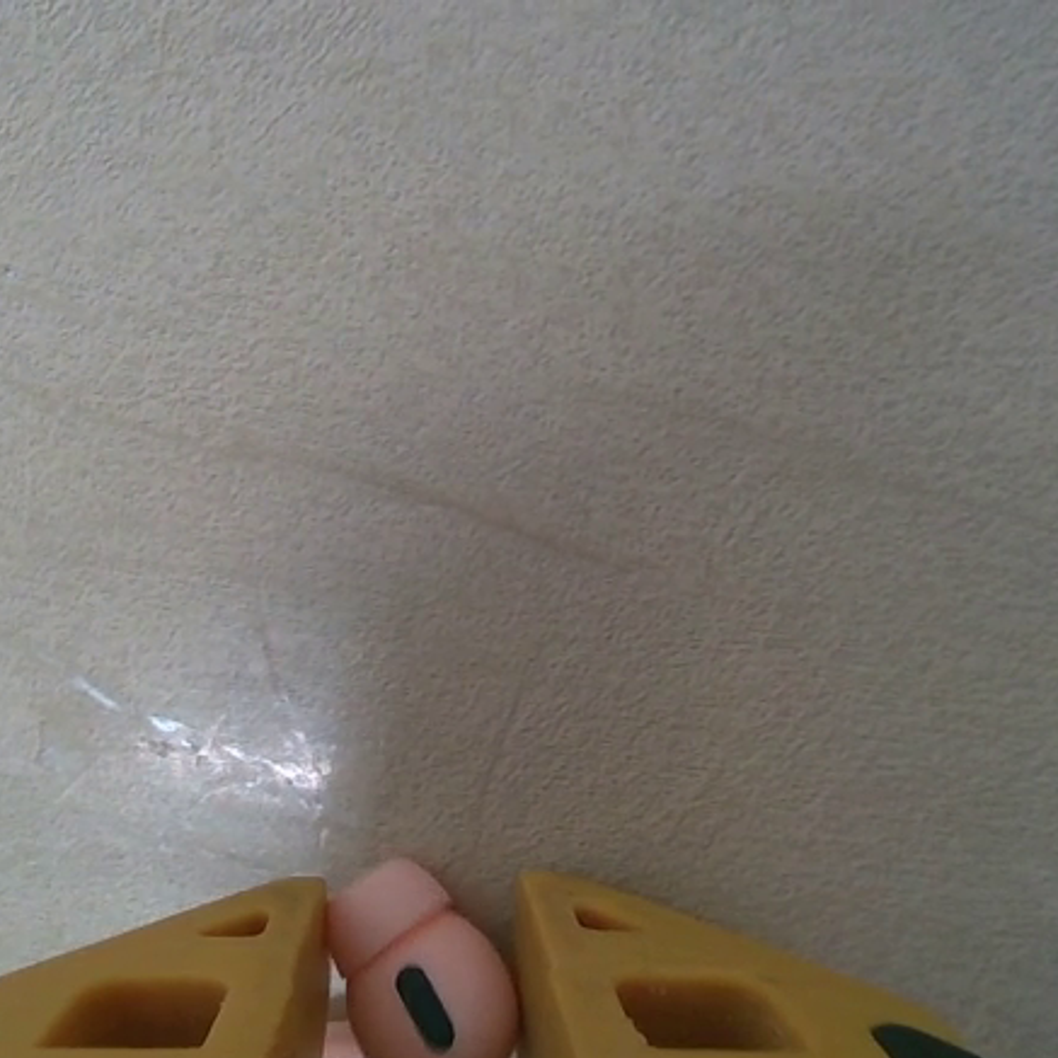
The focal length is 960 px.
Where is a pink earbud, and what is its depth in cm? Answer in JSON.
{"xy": [432, 993], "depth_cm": 8.3}
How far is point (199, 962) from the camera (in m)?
0.073
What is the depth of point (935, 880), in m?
0.080
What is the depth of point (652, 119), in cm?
7.2
